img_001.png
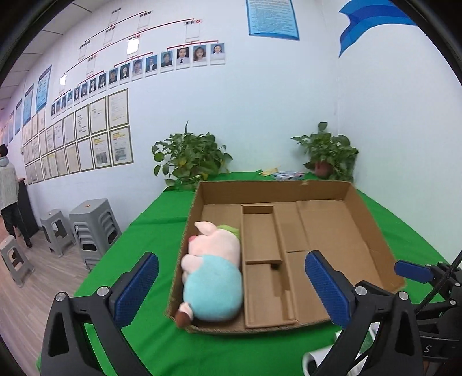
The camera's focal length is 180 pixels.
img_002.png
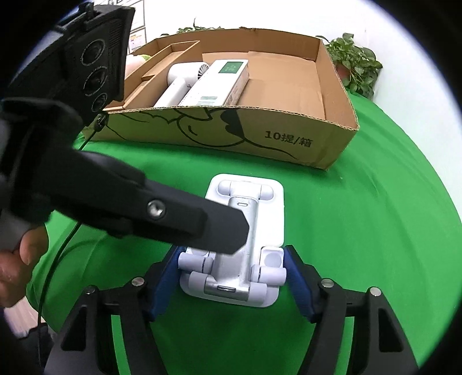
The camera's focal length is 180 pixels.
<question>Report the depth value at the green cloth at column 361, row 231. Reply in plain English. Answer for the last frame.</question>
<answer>The green cloth at column 361, row 231 has a depth from the camera of 133 mm.</answer>
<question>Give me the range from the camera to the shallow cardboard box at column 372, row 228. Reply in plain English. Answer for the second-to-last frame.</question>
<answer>The distance from the camera to the shallow cardboard box at column 372, row 228 is 339 mm.</answer>
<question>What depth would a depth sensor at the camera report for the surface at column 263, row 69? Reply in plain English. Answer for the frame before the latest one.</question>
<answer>The estimated depth of the surface at column 263, row 69 from the camera is 1003 mm.</answer>
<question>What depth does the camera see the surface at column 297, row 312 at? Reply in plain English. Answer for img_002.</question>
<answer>Seen from the camera, the surface at column 297, row 312 lies at a depth of 95 mm.</answer>
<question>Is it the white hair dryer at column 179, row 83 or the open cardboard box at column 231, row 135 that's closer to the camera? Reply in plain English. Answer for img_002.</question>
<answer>Between the white hair dryer at column 179, row 83 and the open cardboard box at column 231, row 135, the one that comes first in depth is the open cardboard box.</answer>
